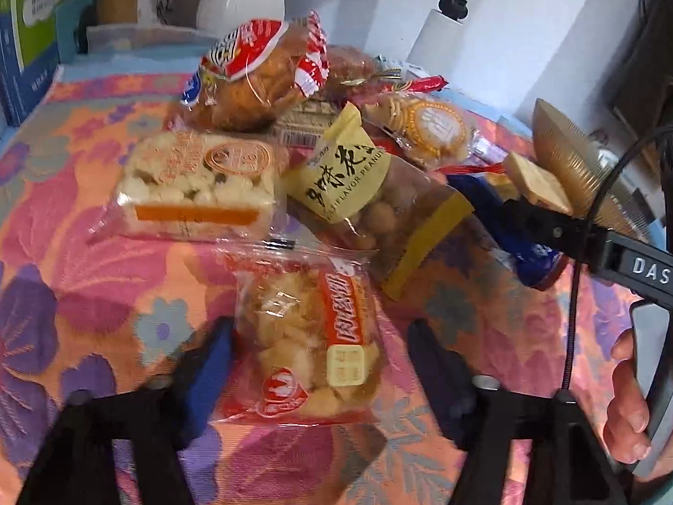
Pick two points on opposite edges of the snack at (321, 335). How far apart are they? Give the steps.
Actual span ≈ 5.3 cm
Endpoints: (238, 333), (379, 338)
Apparent span = √((379 - 238)² + (338 - 333)²) = 141 px
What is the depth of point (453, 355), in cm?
8.5
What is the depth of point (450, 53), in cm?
27.7
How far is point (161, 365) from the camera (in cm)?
10.3
